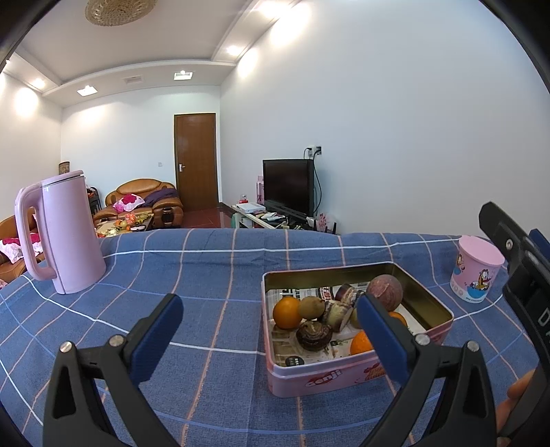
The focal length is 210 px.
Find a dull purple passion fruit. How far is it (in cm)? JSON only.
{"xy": [385, 293], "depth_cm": 20.1}
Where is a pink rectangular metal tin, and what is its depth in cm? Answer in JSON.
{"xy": [347, 373], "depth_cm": 13.8}
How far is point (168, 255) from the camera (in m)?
0.345
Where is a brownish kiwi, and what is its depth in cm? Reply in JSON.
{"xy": [311, 307], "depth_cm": 21.2}
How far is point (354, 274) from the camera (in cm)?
28.7
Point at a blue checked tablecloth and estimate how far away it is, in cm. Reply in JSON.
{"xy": [213, 272], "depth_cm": 32.8}
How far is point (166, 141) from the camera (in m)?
3.594
